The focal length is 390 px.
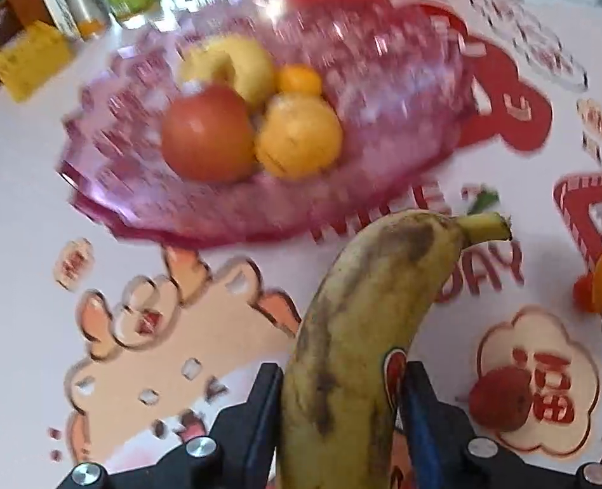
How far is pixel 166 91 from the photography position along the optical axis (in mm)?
296

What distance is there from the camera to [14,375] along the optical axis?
21.8 centimetres

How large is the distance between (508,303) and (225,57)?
251 millimetres

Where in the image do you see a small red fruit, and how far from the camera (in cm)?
(498, 402), 15.5 cm

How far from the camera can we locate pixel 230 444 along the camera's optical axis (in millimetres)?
80

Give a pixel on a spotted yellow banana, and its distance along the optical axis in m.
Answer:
(355, 405), 0.090 m

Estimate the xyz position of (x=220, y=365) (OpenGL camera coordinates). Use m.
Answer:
(-0.046, -0.067, -0.209)

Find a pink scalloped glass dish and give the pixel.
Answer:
[401,99]

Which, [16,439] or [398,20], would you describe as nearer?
[16,439]

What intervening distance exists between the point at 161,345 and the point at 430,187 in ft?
0.662

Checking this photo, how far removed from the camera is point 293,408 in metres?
0.094

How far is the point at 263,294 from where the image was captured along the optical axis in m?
0.228

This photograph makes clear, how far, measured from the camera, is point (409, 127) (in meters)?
0.231

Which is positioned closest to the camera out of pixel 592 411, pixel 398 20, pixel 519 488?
pixel 519 488

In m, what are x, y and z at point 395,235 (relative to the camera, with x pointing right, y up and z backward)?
(0.030, 0.003, -0.122)

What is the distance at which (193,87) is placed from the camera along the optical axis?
0.225 metres

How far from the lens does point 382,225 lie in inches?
5.01

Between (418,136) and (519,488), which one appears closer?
(519,488)

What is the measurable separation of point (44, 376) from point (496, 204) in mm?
334

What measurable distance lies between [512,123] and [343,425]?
0.965ft
